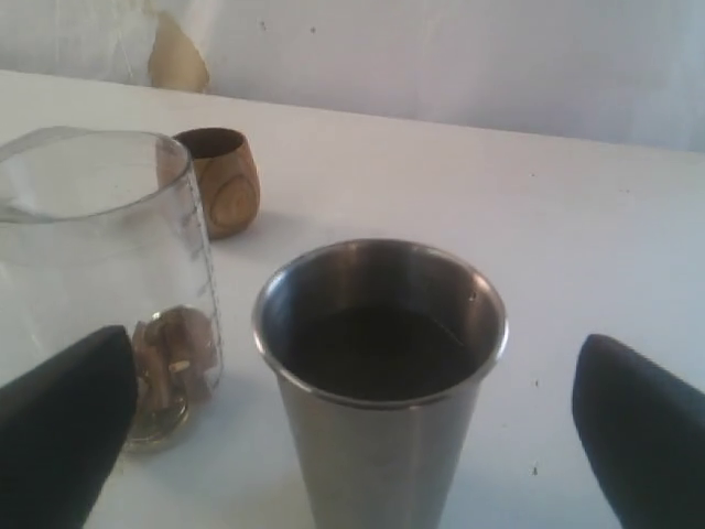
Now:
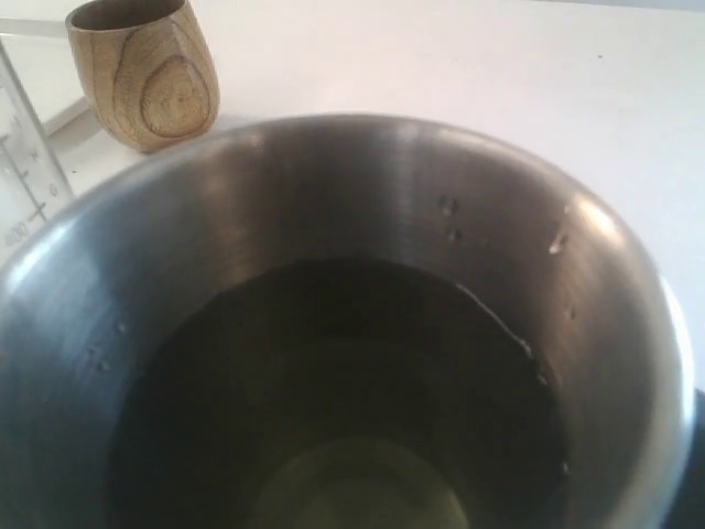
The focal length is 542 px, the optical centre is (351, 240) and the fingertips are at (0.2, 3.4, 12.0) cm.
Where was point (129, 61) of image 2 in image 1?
[207, 178]
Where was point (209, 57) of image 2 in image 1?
[256, 174]
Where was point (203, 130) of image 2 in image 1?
[248, 222]
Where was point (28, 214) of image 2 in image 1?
[205, 280]
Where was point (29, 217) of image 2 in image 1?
[206, 282]
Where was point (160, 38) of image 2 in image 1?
[229, 163]
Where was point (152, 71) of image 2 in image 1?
[222, 184]
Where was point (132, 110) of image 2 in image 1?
[205, 210]
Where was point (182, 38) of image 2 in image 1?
[242, 162]
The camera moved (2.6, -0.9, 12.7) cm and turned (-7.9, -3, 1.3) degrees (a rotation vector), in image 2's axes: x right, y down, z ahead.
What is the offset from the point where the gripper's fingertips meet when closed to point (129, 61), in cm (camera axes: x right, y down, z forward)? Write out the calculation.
Match in image 1: (207, 178)
Lens distortion: small
Corrected for the turn = (207, 178) rotated by (7.9, 3, -1.3) degrees = (232, 105)
Disparity in x = 232 - 129 = 103 px
Pixels from centre = 232 - 351 = -119 px
Depth = (focal length · move right - pixels from centre · move ahead) / disparity = (542 · 2.6 - (-119) · 12.7) / 103 = (1409.2 - (-1511.3)) / 103 = 2920.5 / 103 = 28.4 cm
Right of the camera ≈ -11.4 cm
Down from the camera ≈ -9.3 cm
Offset = (right, down, depth) - fingertips = (-11.4, -9.3, 28.4) - (0.2, 3.4, 12.0) = (-11.6, -12.7, 16.4) cm
Between the fingers? no
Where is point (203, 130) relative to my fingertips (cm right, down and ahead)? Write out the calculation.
Match in image 1: (248, 222)
Lens distortion: small
Corrected for the turn = (248, 222) rotated by (7.9, 3, -1.3) degrees = (275, 149)
Disparity in x = 275 - 203 = 72 px
Pixels from centre = 275 - 351 = -76 px
Depth = (focal length · move right - pixels from centre · move ahead) / disparity = (542 · 2.6 - (-76) · 12.7) / 72 = (1409.2 - (-965.2)) / 72 = 2374.4 / 72 = 33.0 cm
Right of the camera = (x - centre x) · depth / focal length = (203 - 351) · 33.0 / 542 = -9.0 cm
Down from the camera = (y - centre y) · depth / focal length = (130 - 240) · 33.0 / 542 = -6.7 cm
Offset = (right, down, depth) - fingertips = (-9.0, -6.7, 33.0) - (0.2, 3.4, 12.0) = (-9.2, -10.1, 21.0) cm
Between the fingers? no
